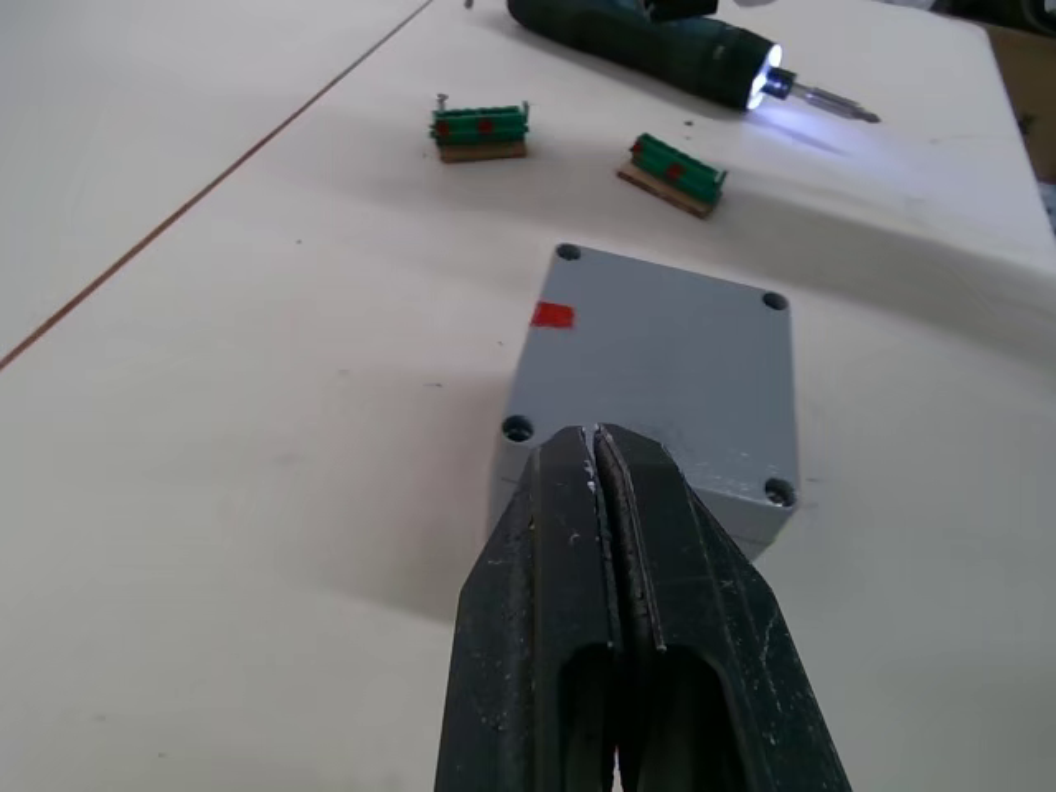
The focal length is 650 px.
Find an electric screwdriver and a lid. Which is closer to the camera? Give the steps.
Electric screwdriver: at (644, 35), depth ≈ 36.7 cm
Lid: at (669, 357), depth ≈ 17.2 cm
Comparison: 17.2 < 36.7
Answer: lid
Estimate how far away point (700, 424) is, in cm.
15.8
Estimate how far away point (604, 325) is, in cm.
17.8
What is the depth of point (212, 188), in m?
0.285
